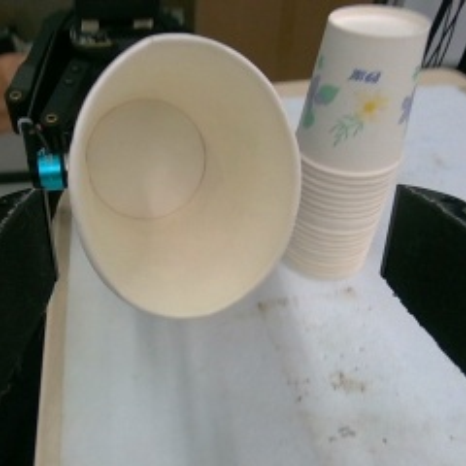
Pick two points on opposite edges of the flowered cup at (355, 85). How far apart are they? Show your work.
Real size ≈ 5.6 cm
Endpoints: (313, 76), (411, 98)
Size in pixels = √((411 − 313)² + (98 − 76)²) = 100 px
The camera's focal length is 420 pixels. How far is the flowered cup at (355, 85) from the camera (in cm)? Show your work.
Distance from the camera = focal length × real size ÷ size in pixels = 420 × 5.6 ÷ 100 = 23.5 cm
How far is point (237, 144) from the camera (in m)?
0.140
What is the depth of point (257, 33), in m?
2.006
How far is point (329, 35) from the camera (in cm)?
23.2
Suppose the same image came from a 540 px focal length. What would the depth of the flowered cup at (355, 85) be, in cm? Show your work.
Distance from the camera = focal length × real size ÷ size in pixels = 540 × 5.6 ÷ 100 = 30.2 cm
